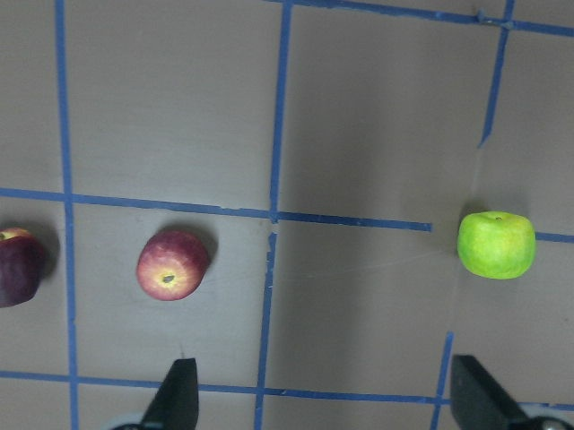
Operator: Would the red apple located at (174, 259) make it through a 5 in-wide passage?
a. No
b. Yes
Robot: b
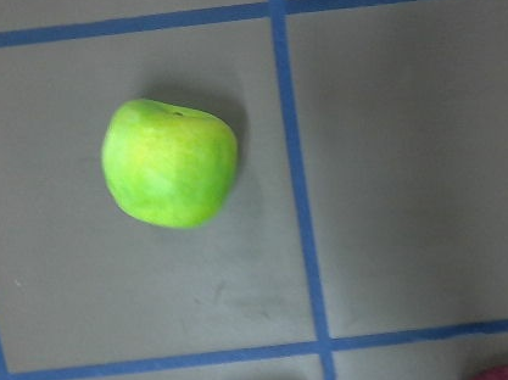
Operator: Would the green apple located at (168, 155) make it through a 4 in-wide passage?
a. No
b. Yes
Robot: b
